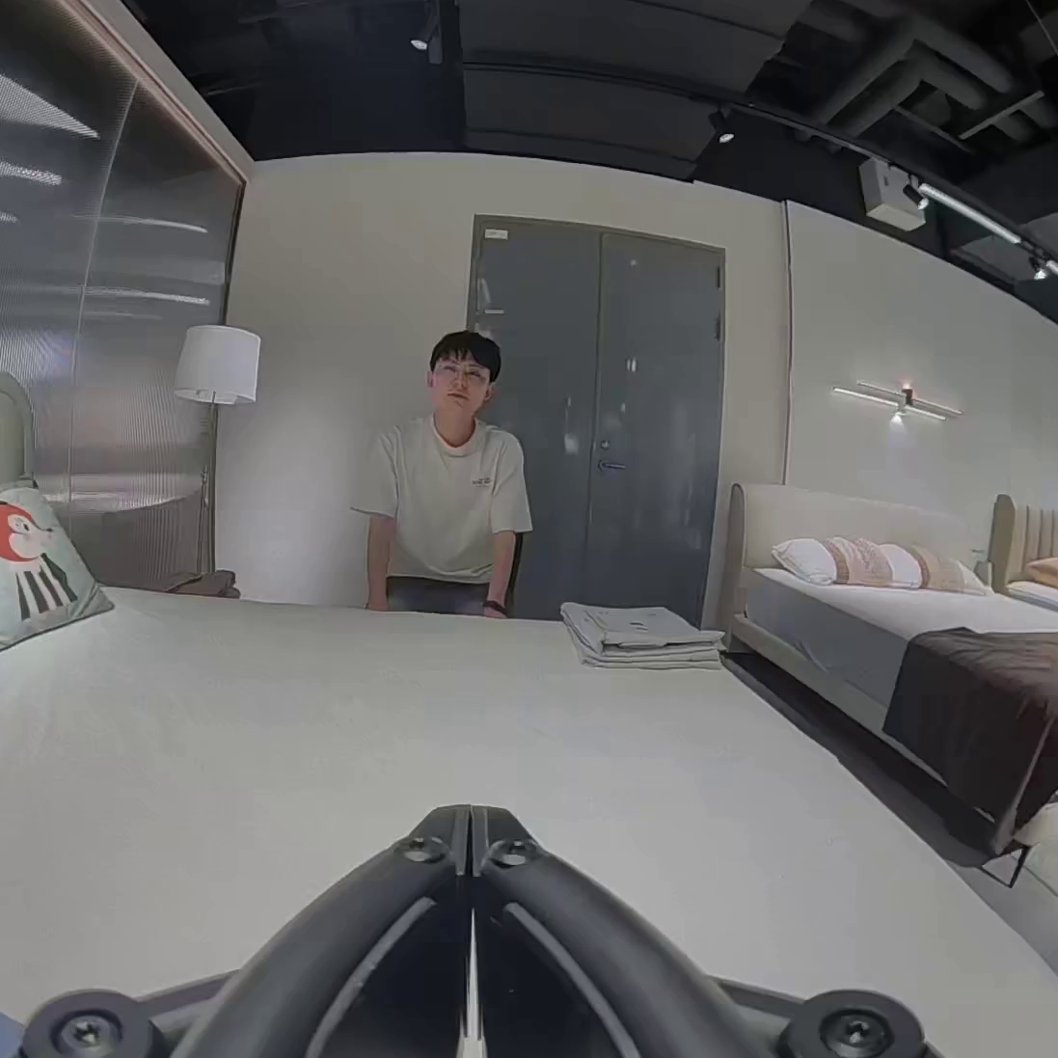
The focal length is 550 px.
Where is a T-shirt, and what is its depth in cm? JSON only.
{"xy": [450, 497], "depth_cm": 148.2}
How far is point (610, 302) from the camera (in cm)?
268.1
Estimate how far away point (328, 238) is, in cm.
257.4
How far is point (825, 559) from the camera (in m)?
2.356
